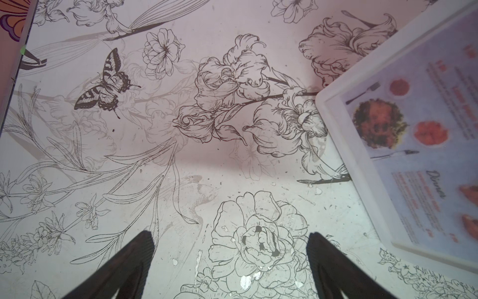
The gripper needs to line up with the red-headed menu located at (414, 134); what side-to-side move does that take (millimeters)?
131 millimeters to the right

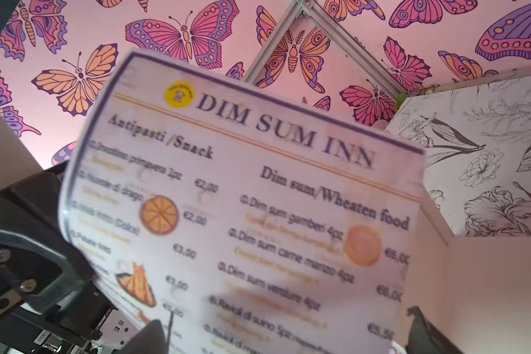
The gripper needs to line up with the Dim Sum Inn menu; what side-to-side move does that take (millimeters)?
13 millimeters to the left

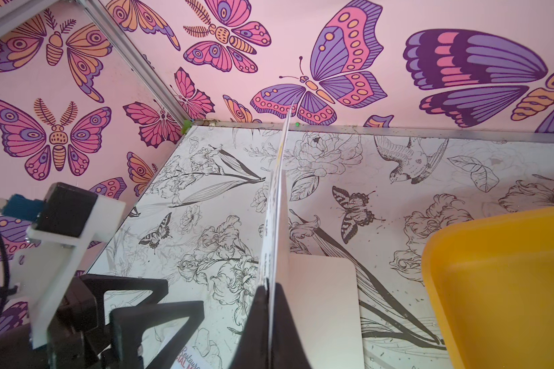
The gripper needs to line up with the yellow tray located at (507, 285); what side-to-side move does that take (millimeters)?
261 millimeters to the right

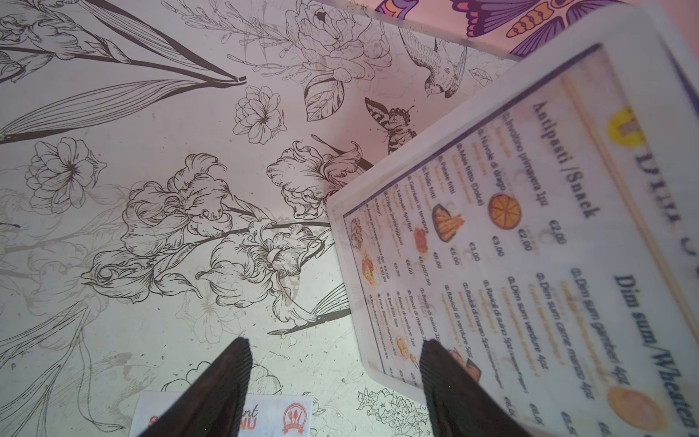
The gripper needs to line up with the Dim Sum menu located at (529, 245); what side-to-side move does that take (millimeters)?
88 millimeters to the right

